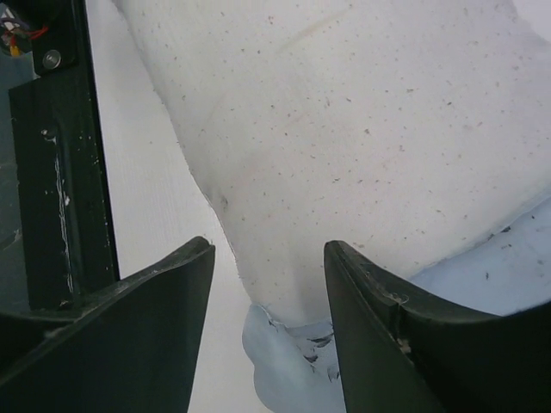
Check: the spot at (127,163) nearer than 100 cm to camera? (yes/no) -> yes
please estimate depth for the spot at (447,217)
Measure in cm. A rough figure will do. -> ~19 cm
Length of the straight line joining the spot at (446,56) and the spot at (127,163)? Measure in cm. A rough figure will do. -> ~38 cm
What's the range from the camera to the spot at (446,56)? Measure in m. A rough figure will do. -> ~0.20 m
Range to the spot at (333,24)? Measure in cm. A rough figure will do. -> ~21 cm
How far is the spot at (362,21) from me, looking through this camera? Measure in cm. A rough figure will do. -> ~21 cm
